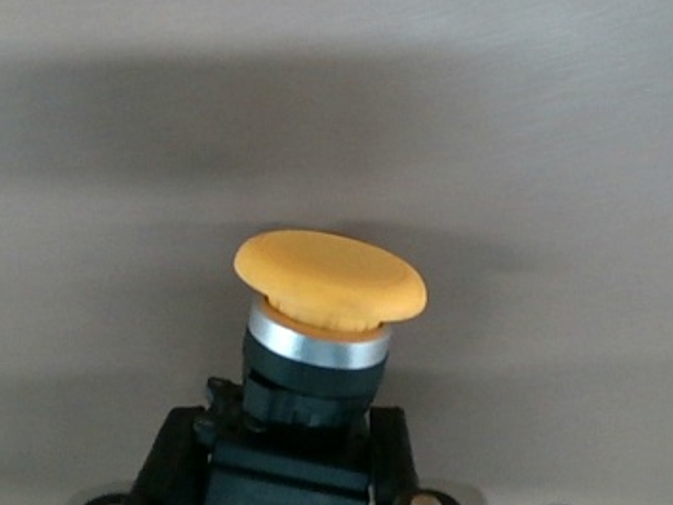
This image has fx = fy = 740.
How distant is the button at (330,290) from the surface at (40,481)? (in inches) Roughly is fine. 4 in
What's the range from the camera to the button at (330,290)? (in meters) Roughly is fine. 0.14 m
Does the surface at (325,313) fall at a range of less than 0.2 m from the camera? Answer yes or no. yes
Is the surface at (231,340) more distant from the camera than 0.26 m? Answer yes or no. no
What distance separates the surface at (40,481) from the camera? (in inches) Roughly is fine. 7 in
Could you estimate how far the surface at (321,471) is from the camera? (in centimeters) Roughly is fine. 15 cm
